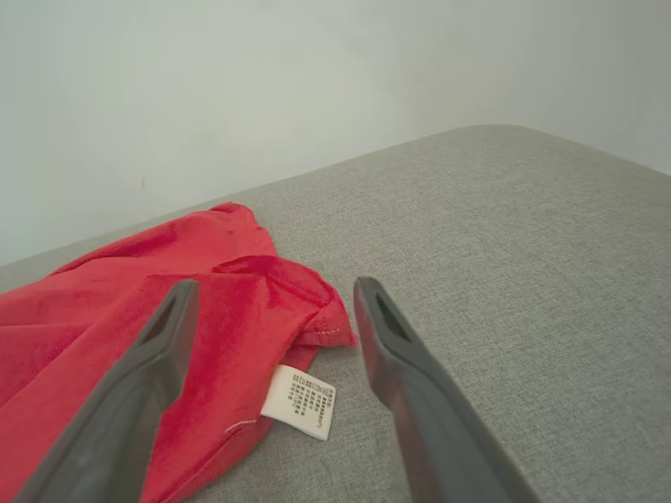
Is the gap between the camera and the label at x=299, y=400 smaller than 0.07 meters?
No.
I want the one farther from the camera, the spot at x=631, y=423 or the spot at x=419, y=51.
The spot at x=419, y=51.
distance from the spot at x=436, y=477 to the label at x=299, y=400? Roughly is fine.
Around 0.12 meters.
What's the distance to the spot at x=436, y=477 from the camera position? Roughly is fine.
Around 0.06 meters.
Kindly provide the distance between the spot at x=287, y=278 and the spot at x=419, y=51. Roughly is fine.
Around 0.51 meters.
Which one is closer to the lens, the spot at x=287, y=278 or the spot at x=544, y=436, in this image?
The spot at x=544, y=436.
